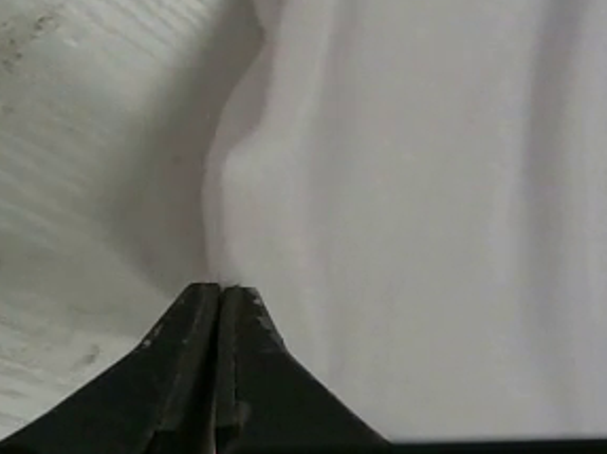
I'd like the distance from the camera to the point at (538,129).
approximately 23.7cm
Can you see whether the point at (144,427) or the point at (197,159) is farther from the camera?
the point at (197,159)
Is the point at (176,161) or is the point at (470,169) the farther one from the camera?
the point at (470,169)
